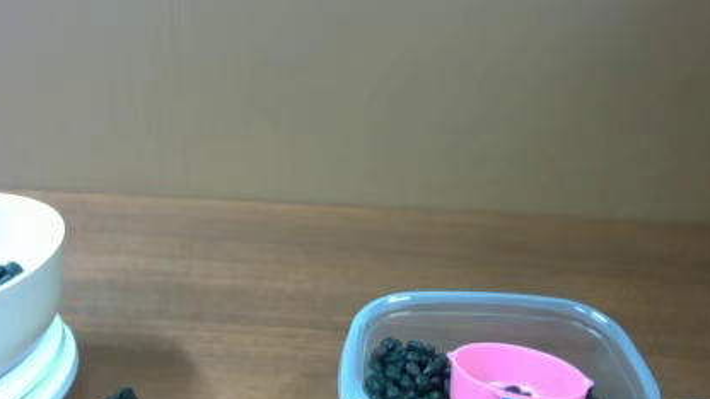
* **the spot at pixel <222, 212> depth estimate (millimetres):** 616
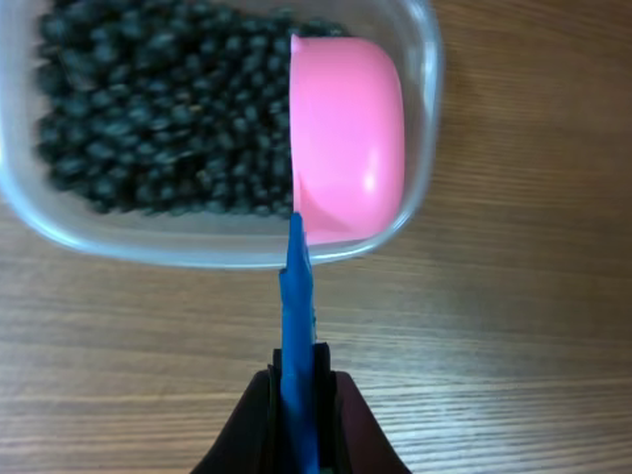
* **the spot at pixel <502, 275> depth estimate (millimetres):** 279
